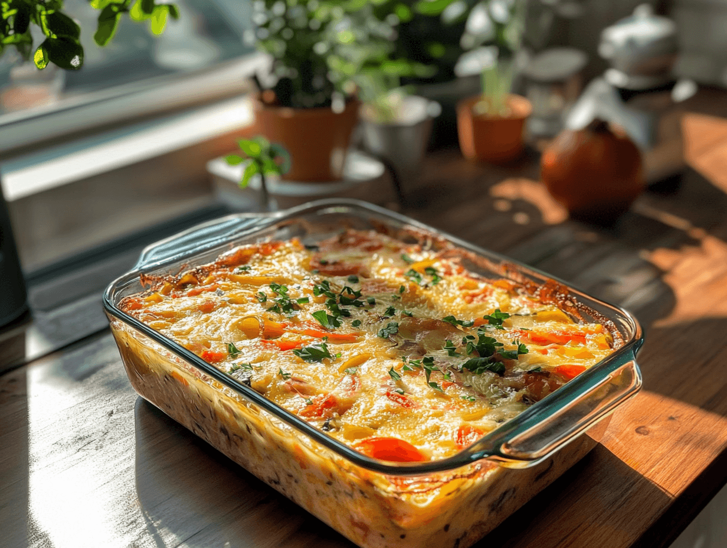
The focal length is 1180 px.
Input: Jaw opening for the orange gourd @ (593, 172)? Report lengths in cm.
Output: Roughly 10.8 cm
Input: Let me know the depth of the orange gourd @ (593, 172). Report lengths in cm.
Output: Roughly 123.1 cm
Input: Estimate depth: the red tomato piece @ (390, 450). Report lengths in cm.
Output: Roughly 74.8 cm
